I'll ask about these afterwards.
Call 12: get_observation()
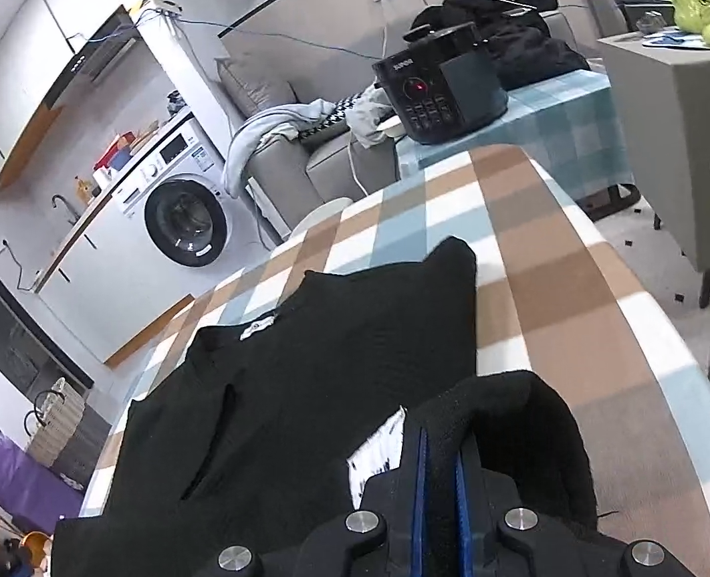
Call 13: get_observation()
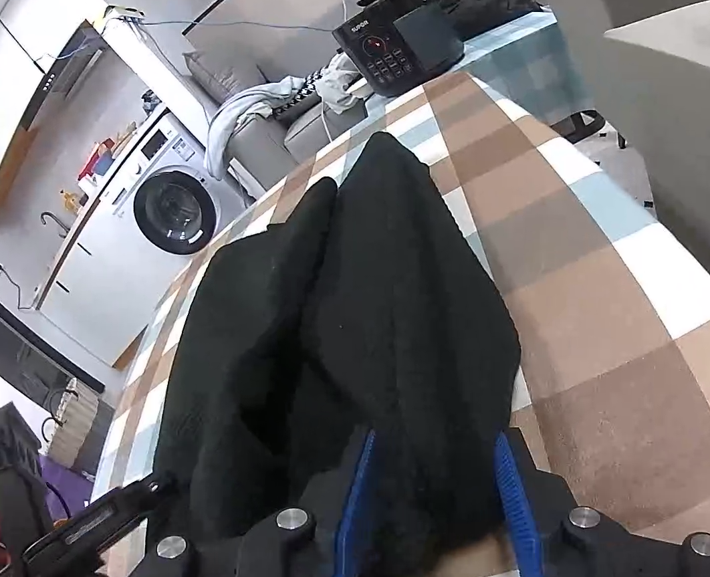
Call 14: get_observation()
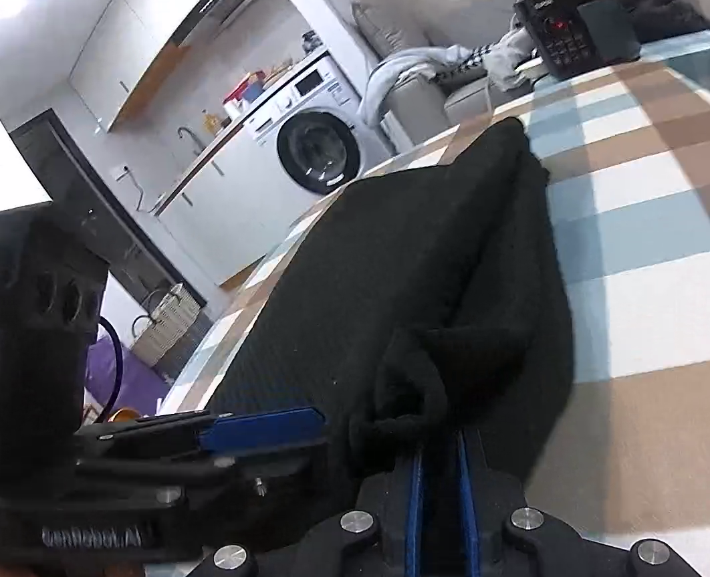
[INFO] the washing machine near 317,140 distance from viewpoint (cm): 191
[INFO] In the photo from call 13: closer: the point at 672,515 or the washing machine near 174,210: point at 672,515
